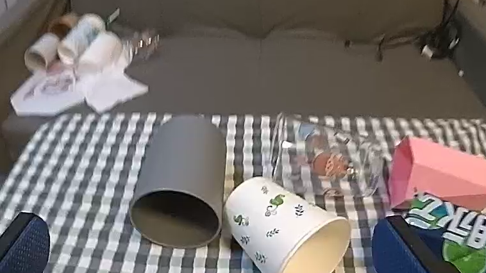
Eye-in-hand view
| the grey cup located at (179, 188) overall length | 11.4 cm |
